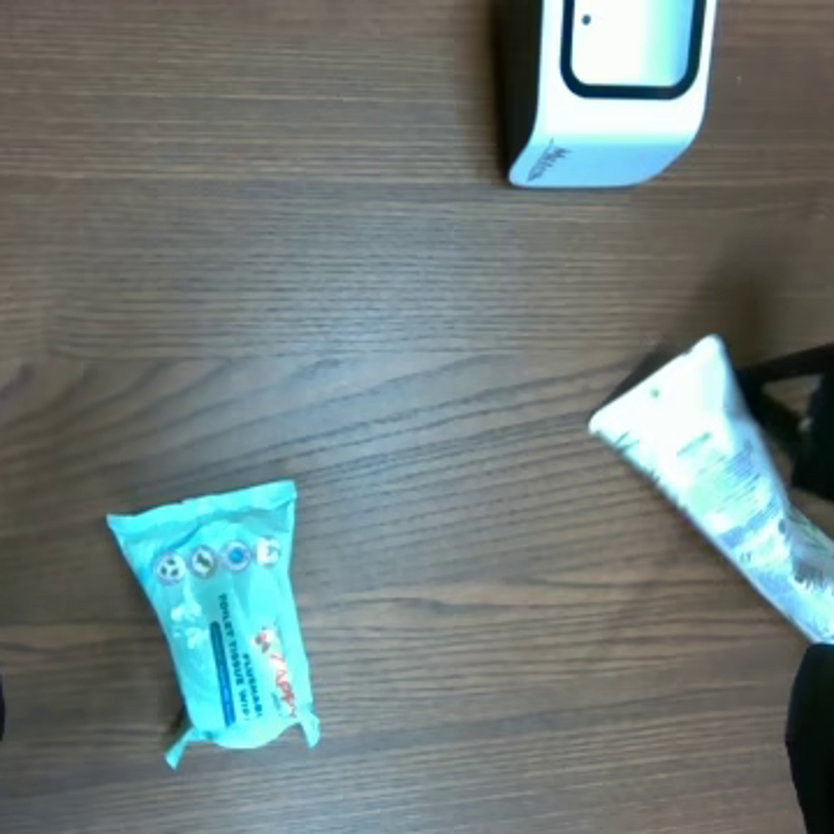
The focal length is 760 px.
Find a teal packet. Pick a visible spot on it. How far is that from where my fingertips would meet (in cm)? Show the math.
Where the fingertips would meet: pixel (377, 685), depth ≈ 9.5 cm
Teal packet: pixel (207, 545), depth ≈ 35.0 cm
Ahead = object depth - fingertip depth = 35.0 - 9.5 = 25.5 cm
Right of the fingertips ≈ -8.2 cm
Down from the fingertips ≈ 2.5 cm
Straight-line distance = √(ahead² + right² + down²) = √(25.5² + (-8.2)² + 2.5²) = 26.9 cm
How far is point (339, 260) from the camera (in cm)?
38.9
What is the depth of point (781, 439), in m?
0.38
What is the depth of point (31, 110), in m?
0.36
